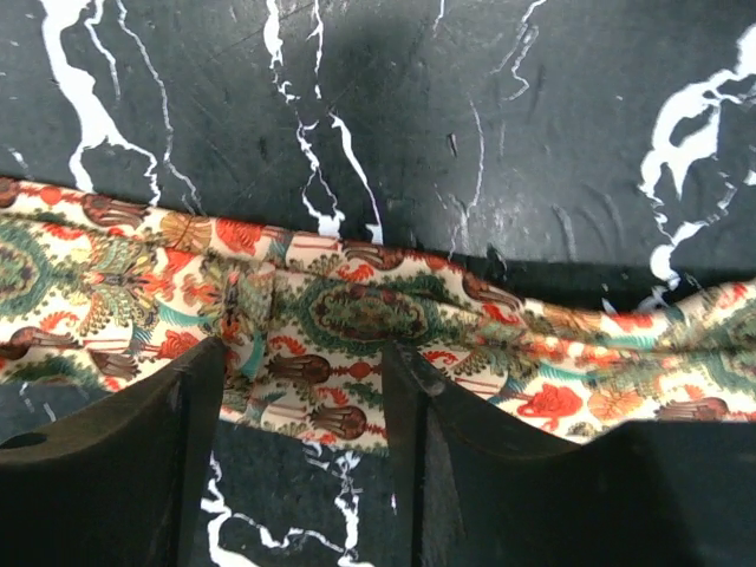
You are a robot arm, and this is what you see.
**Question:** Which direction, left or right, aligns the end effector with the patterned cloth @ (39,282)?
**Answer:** left

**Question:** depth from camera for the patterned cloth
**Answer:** Somewhere near 13.8 centimetres.

